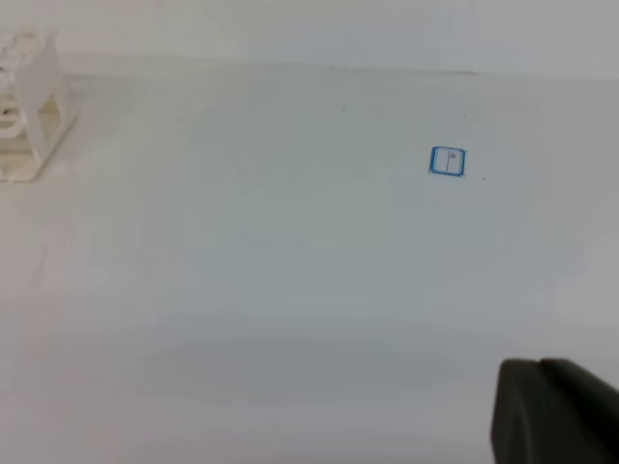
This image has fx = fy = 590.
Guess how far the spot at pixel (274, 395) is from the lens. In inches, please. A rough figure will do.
11 inches
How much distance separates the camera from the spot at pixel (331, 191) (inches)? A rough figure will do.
16 inches
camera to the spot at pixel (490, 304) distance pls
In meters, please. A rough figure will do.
0.35 meters
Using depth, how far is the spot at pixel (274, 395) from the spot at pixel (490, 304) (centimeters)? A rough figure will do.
14 centimeters
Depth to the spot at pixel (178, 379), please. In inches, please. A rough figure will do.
12 inches
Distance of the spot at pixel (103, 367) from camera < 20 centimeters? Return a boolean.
false
